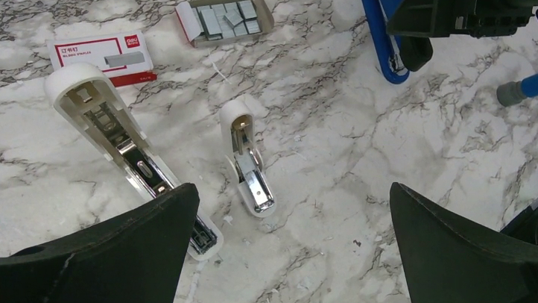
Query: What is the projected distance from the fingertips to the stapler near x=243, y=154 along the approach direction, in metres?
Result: Around 0.087 metres forward.
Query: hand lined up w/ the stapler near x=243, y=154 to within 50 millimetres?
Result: No.
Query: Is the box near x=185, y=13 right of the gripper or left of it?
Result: Left, no doubt.
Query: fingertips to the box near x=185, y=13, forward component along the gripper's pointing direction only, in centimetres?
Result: About 19.2 centimetres.
